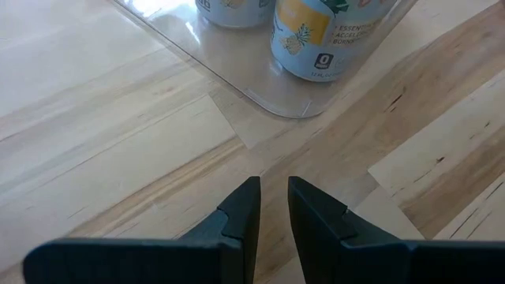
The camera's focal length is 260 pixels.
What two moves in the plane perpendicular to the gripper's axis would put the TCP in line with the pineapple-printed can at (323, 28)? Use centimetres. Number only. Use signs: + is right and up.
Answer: 2.1, 6.6
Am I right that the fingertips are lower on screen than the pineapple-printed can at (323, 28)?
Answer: yes
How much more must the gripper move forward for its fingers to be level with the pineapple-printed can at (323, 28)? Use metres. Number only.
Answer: 0.029
